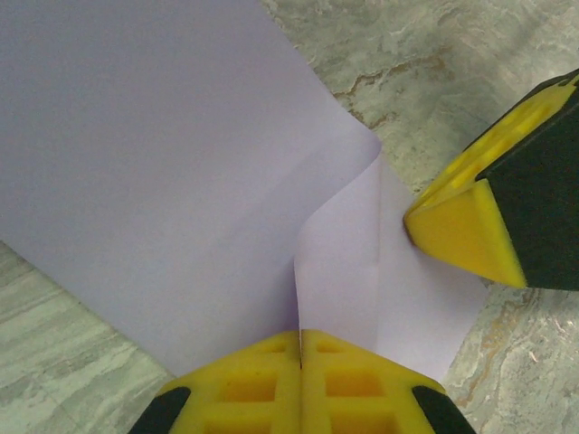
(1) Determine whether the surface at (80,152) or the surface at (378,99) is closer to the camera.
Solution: The surface at (80,152).
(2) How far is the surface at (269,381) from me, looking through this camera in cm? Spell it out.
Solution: Seven centimetres.
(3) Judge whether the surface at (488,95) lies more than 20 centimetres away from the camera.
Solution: No.
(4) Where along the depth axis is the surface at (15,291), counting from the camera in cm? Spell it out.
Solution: Eight centimetres.
